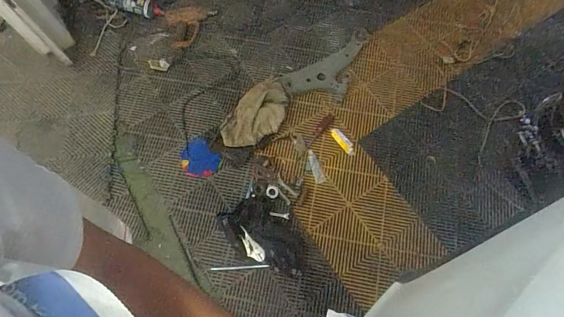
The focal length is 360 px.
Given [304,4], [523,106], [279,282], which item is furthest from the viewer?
[304,4]

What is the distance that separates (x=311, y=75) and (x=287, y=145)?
33.2 centimetres

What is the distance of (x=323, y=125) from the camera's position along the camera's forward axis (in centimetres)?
151.8

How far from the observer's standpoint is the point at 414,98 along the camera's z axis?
1526mm

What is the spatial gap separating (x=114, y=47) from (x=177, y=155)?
1.950ft

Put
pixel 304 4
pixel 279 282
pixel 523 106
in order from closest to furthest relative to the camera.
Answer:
1. pixel 279 282
2. pixel 523 106
3. pixel 304 4

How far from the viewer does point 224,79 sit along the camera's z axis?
157.0 cm

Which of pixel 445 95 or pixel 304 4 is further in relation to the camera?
pixel 304 4

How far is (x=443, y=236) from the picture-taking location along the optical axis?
1.334m

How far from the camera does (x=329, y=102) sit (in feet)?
5.086

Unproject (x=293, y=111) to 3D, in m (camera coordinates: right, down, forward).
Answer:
(0.048, -0.199, 1.512)

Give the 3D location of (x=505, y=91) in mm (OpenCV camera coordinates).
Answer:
(948, -286, 1507)

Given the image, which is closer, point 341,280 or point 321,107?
point 341,280

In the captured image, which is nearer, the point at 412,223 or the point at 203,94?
the point at 412,223

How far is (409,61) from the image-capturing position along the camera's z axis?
5.267 ft

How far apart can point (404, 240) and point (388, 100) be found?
59.7 cm

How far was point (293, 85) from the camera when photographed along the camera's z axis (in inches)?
61.33

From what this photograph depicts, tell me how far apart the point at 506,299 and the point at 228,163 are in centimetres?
112.1

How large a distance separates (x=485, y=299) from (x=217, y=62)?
1.384m

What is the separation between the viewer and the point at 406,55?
160.1 cm

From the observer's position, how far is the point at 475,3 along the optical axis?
5.452 feet

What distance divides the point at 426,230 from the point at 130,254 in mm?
1248

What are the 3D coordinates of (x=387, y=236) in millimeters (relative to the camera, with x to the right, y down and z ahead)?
(403, 300, 1361)
